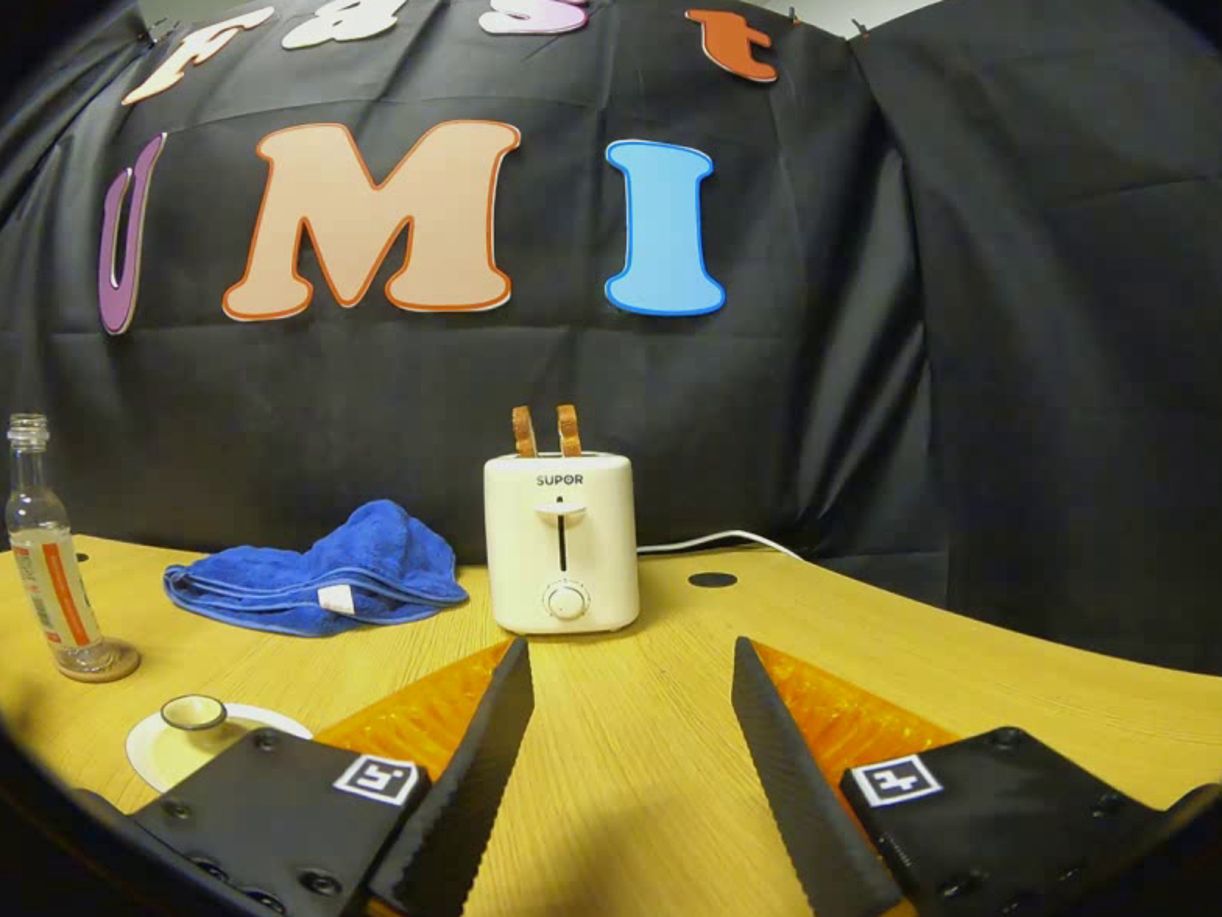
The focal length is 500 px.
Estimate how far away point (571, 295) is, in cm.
62.8
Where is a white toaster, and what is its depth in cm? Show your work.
Pixel: (558, 495)
Edges: (487, 546), (635, 539)
Size in the image = √((635 - 487)² + (546 - 539)²) = 148 px
True size ≈ 12.5 cm
Distance = focal length × true size / size in the image = 500 × 12.5 / 148 = 42.2 cm
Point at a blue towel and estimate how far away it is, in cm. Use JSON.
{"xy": [253, 588], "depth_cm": 37.3}
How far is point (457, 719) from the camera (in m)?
0.095
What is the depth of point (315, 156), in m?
0.497
